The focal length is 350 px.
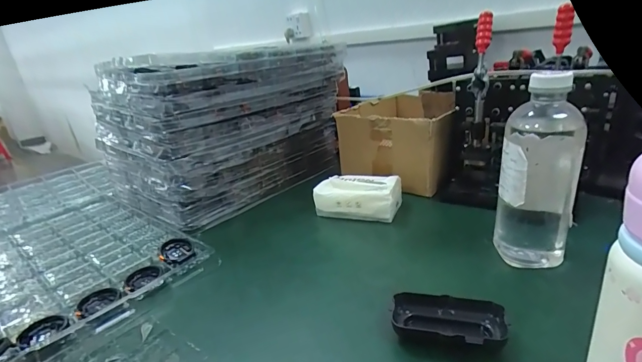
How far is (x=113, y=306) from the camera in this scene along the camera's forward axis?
0.432 meters

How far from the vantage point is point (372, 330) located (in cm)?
37.7

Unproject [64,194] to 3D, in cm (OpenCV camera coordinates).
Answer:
(-62.5, 3.4, 86.0)

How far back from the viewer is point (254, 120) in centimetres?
68.2

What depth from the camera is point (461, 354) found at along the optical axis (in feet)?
1.057

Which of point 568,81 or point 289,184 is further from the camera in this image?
point 289,184

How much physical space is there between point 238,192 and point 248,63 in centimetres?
24.6

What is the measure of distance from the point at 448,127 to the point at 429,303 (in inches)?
14.67

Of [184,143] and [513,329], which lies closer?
[513,329]

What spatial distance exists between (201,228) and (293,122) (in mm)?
289

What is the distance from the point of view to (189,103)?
572mm

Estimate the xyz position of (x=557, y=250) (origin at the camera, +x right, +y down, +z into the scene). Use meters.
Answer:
(0.300, 0.087, 0.433)

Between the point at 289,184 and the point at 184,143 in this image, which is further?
the point at 289,184

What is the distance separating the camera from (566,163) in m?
0.424

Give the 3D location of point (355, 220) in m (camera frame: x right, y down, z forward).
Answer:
(0.060, 0.067, 0.597)

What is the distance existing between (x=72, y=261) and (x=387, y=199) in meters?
0.515

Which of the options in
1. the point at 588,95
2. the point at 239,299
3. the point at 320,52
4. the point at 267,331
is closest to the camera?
the point at 267,331

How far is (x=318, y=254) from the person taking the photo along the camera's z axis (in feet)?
1.684

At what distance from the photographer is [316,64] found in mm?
774

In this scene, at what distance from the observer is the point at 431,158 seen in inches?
24.68

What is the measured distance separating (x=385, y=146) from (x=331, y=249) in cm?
25.5

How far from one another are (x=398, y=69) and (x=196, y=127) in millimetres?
857

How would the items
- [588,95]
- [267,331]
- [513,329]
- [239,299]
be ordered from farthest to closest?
[588,95] > [239,299] > [267,331] > [513,329]
